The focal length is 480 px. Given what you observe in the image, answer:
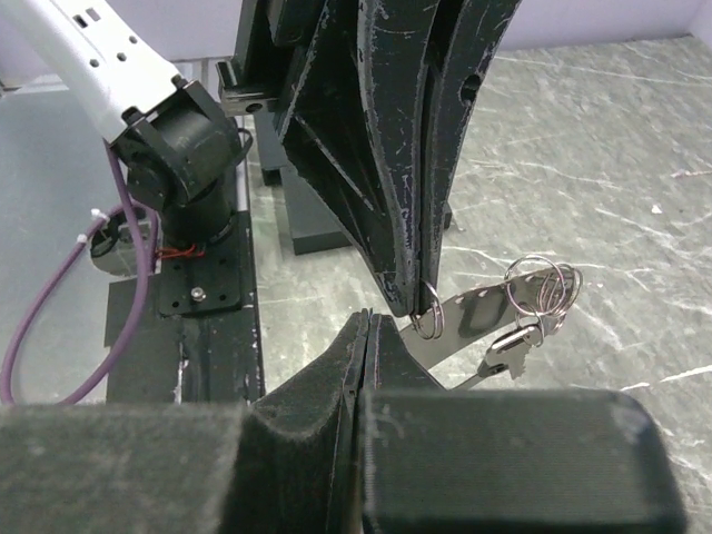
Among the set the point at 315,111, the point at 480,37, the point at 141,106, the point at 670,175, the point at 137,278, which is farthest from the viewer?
the point at 670,175

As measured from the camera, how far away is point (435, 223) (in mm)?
157

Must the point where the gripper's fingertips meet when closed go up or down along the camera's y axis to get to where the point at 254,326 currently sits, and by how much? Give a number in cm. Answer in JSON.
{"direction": "down", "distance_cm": 3.4}

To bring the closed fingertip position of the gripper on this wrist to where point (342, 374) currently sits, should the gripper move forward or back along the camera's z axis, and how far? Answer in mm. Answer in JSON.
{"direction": "back", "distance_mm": 55}

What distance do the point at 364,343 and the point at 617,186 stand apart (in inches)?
20.43

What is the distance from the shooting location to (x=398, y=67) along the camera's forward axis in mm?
125

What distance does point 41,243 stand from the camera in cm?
48.3

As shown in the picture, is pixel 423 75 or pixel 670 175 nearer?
pixel 423 75

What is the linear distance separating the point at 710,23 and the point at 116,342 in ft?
2.979

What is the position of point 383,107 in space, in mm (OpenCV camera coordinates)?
(8, -44, 132)

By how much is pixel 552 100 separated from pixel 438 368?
16.58 inches

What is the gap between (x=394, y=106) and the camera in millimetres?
133

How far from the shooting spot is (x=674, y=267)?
46.1cm

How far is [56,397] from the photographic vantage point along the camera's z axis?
39.4cm

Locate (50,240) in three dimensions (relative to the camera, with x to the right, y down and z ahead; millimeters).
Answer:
(-293, -25, 485)

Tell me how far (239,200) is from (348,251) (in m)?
0.132

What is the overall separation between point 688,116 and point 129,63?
649 millimetres

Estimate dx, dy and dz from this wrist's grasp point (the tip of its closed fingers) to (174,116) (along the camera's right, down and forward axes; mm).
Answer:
(-141, -131, 220)

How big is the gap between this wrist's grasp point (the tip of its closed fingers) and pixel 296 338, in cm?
28.4

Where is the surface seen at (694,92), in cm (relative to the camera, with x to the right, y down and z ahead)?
(47.0, -24.2, 62.9)

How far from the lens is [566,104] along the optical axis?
2.012 ft

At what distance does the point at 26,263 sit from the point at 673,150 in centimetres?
71.6

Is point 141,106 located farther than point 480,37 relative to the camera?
Yes

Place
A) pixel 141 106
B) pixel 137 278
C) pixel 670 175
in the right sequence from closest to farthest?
pixel 141 106 → pixel 137 278 → pixel 670 175

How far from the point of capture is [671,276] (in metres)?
0.455

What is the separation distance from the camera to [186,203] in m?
0.390
